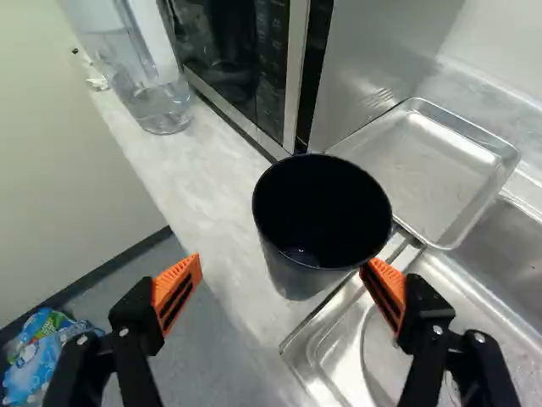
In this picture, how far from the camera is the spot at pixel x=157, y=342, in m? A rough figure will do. Its depth is about 0.12 metres.
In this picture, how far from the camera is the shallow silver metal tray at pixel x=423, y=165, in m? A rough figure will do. Its depth is about 0.37 metres.
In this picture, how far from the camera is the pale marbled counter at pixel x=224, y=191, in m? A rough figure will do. Its depth is about 0.35 metres.
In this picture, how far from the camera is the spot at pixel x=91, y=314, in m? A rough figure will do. Its depth is about 0.95 metres.
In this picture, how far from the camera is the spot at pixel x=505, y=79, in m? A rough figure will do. Its depth is about 0.36 metres.
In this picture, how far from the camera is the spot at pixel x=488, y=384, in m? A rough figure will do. Its depth is about 0.08 metres.
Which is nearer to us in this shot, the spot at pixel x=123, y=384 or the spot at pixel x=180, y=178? The spot at pixel x=123, y=384, it seems.
